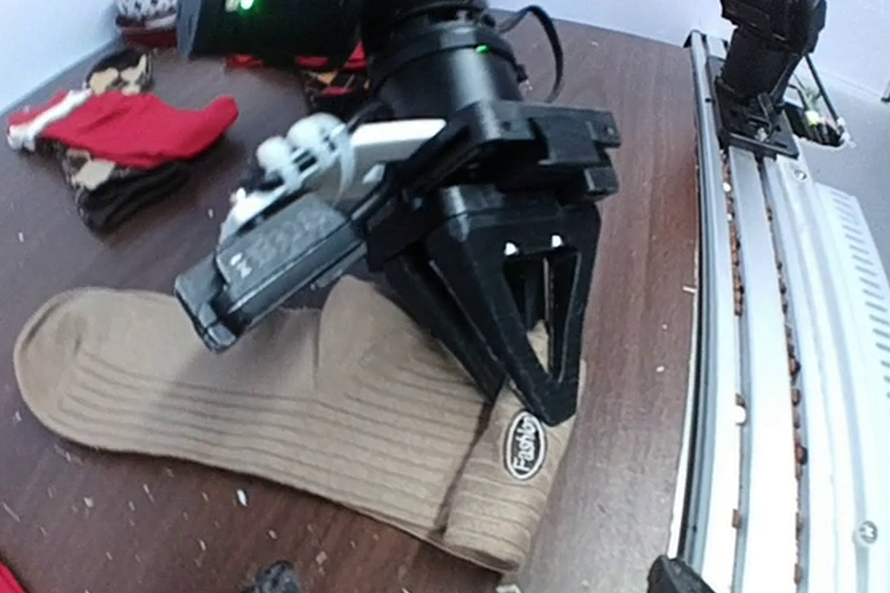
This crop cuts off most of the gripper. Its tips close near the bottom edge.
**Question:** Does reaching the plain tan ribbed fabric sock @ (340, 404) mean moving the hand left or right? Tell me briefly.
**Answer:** From what I can see, left.

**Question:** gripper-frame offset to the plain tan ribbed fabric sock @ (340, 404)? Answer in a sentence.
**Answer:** Shift 5.4 cm left, 3.0 cm down and 10.6 cm forward.

